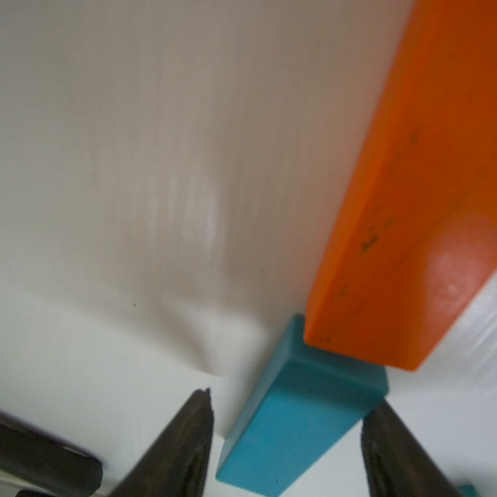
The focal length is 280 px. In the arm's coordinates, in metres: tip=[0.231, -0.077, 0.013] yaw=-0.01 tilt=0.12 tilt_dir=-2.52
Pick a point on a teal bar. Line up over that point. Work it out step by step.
Teal bar: at (300, 431)
Where the gripper would land: (287, 404)
Error right in the image ≈ 0.005 m
Error up in the image ≈ -0.002 m
Image right, in the arm's axes = (cos(yaw), sin(yaw)) = (cos(-0.01), sin(-0.01)) = (1.000, -0.010)
Image up, in the arm's axes = (-sin(yaw), cos(yaw)) = (0.010, 1.000)
Move = error right * image right + error up * image up = 0.005 * (1.000, -0.010) + (-0.002) * (0.010, 1.000) = (0.005, -0.002) m
New position = tip + move = (0.231, -0.077) + (0.005, -0.002) = (0.236, -0.079) m
Distance to move = sqrt(0.005^2 + (-0.002)^2) = 0.005 m
Lined up before the move (within 0.02 m)? 0.005 < 0.02, so yes
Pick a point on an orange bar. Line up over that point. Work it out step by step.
Orange bar: at (449, 193)
Where the gripper would land: (287, 404)
Error right in the image ≈ 0.028 m
Error up in the image ≈ 0.075 m
Image right, in the arm's axes = (cos(yaw), sin(yaw)) = (cos(-0.01), sin(-0.01)) = (1.000, -0.010)
Image up, in the arm's axes = (-sin(yaw), cos(yaw)) = (0.010, 1.000)
Move = error right * image right + error up * image up = 0.028 * (1.000, -0.010) + 0.075 * (0.010, 1.000) = (0.029, 0.075) m
New position = tip + move = (0.231, -0.077) + (0.029, 0.075) = (0.260, -0.002) m
Distance to move = sqrt(0.029^2 + 0.075^2) = 0.080 m
Lined up before the move (within 0.02 m)? 0.080 >= 0.02, so no
